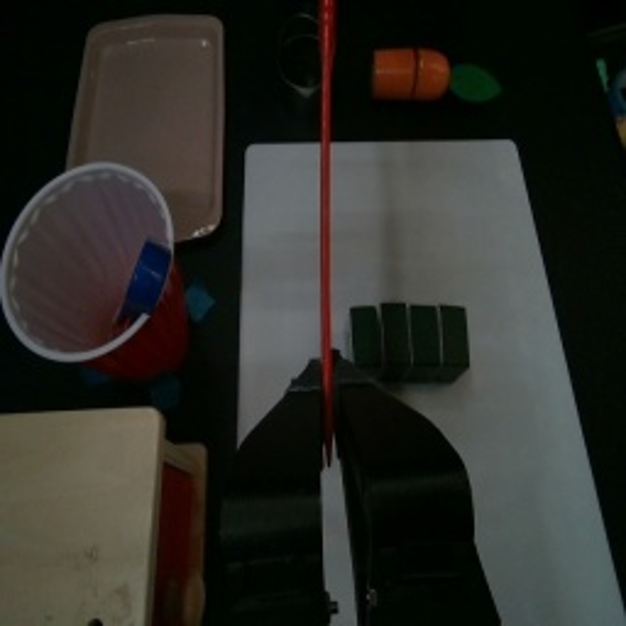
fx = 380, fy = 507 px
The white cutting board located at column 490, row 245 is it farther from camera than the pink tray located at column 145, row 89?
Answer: no
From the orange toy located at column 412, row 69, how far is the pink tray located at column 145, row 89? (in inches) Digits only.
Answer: 10.6
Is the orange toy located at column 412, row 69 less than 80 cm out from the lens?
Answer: yes
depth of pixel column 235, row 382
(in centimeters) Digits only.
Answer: 29.7
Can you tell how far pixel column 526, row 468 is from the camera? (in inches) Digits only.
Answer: 10.8
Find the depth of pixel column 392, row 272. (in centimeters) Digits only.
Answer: 32.2
